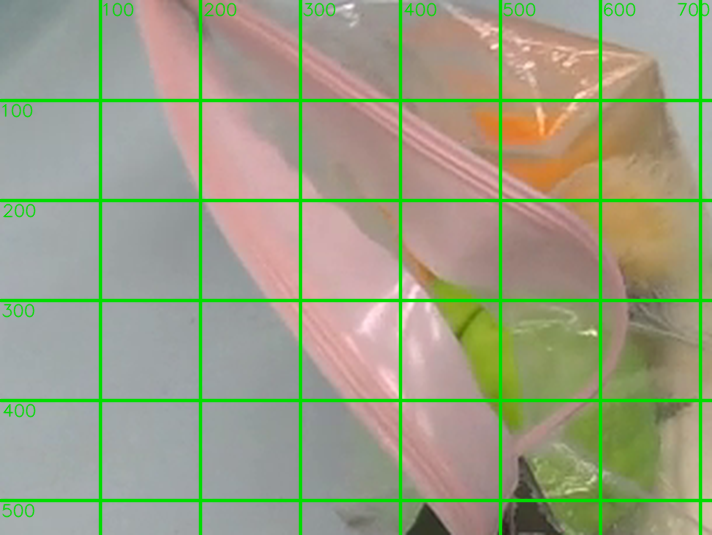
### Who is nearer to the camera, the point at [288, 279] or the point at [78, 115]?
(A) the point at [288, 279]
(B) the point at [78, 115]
A

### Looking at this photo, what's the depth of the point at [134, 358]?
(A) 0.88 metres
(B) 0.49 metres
B

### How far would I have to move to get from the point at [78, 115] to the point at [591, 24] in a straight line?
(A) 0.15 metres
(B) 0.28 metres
B

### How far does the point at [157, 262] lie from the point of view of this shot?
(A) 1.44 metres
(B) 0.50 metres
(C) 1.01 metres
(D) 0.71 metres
B

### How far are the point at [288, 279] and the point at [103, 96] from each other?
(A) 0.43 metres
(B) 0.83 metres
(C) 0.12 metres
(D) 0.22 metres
A

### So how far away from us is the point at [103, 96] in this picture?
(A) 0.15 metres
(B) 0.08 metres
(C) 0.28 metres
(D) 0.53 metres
D

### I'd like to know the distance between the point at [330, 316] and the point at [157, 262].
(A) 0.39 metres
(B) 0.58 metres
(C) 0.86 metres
A

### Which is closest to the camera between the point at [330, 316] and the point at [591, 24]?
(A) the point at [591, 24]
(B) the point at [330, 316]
B

